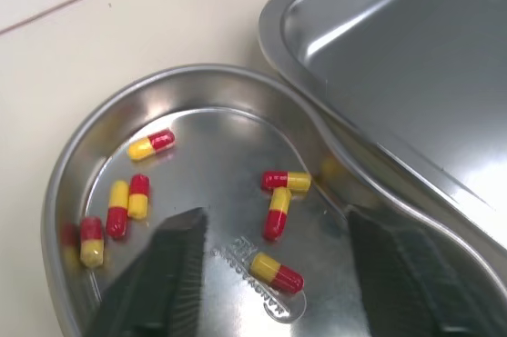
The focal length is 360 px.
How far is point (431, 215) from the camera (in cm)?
13.3
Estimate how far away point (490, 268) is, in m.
0.115
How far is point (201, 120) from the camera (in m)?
0.162
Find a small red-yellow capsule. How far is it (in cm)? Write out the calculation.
Pixel: (280, 194)
Endpoints: (271, 239), (284, 187)
Apparent size = sqrt((284 - 271)^2 + (239 - 187)^2) = 54 px
True size: about 2.2 cm
Depth = focal length * true size / apparent size = 360 * 2.2 / 54 = 14.7 cm
